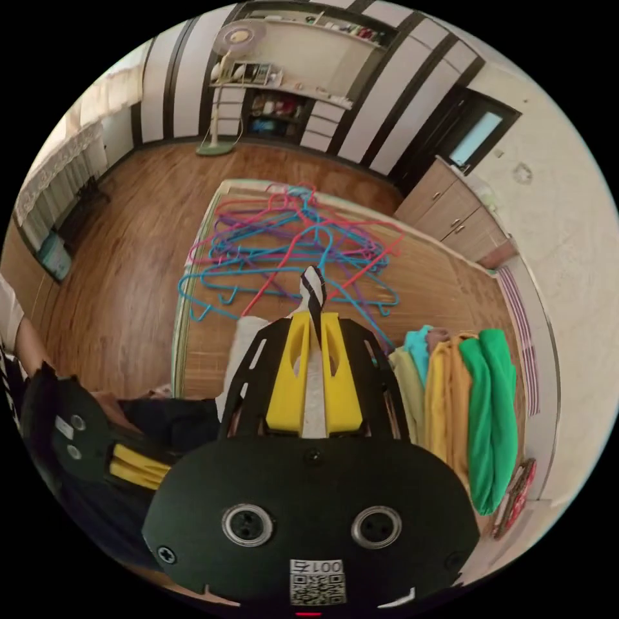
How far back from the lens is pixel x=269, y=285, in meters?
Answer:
0.350
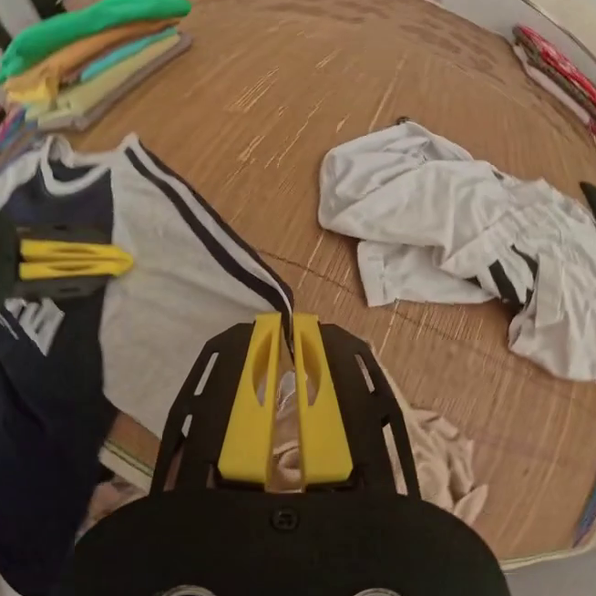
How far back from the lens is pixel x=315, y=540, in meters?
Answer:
0.036
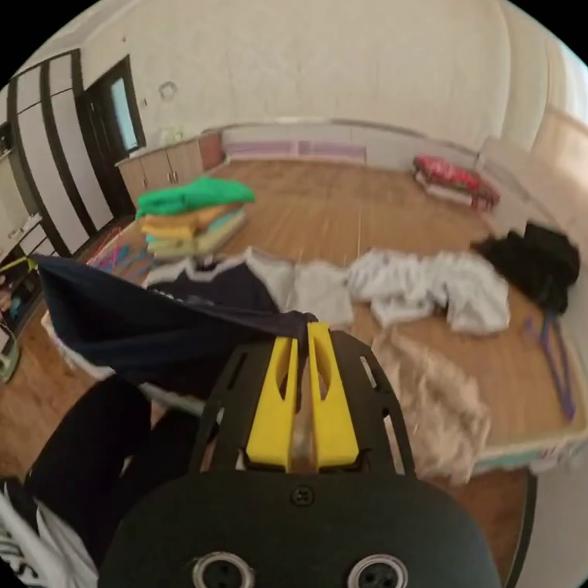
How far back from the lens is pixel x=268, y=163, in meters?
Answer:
1.620
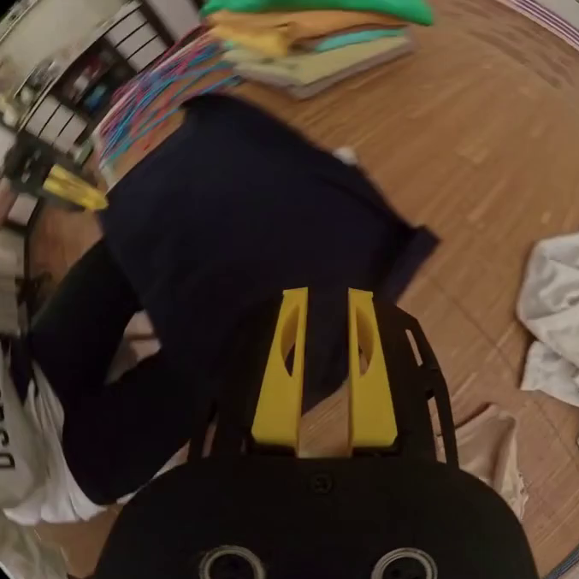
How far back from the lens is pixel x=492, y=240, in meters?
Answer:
0.248
